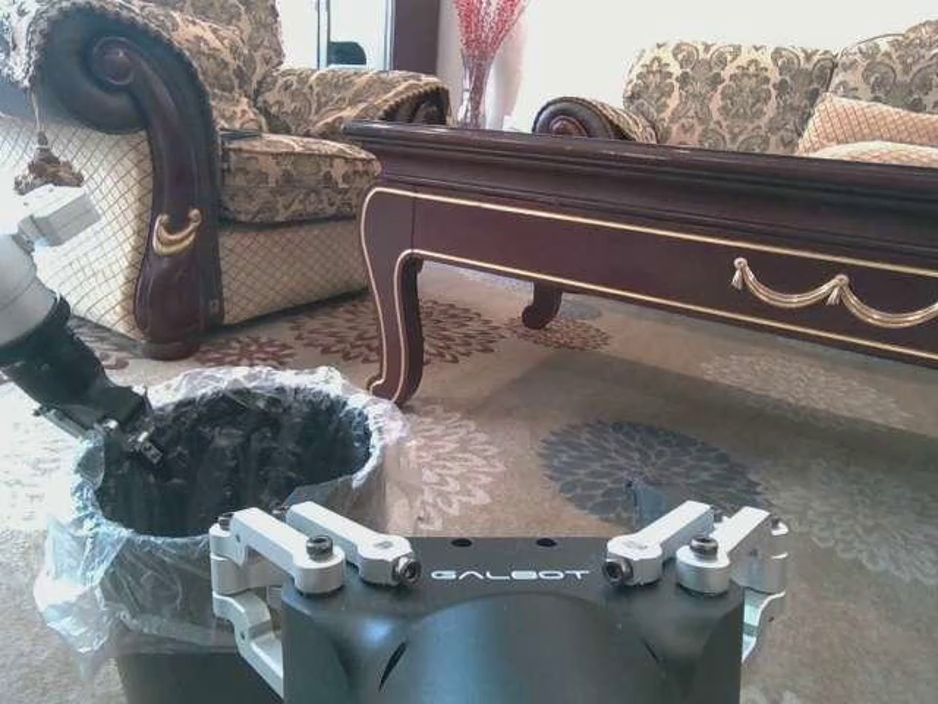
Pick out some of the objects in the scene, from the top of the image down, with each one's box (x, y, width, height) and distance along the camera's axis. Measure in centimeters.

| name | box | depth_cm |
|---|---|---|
| patterned armchair | [0, 0, 448, 358] | 122.4 |
| patterned sofa | [533, 21, 405, 133] | 224.2 |
| beige cushion | [830, 21, 108, 92] | 200.8 |
| beige cushion | [624, 43, 210, 111] | 224.2 |
| glass vase | [457, 57, 35, 72] | 295.8 |
| beige cushion | [797, 94, 141, 61] | 204.2 |
| beige cushion | [221, 135, 159, 88] | 126.2 |
| red decorative flower | [290, 299, 214, 65] | 156.8 |
| red decorative flower | [509, 317, 102, 34] | 165.4 |
| red decorative flower | [195, 336, 101, 32] | 133.3 |
| black trash can | [35, 368, 384, 336] | 34.0 |

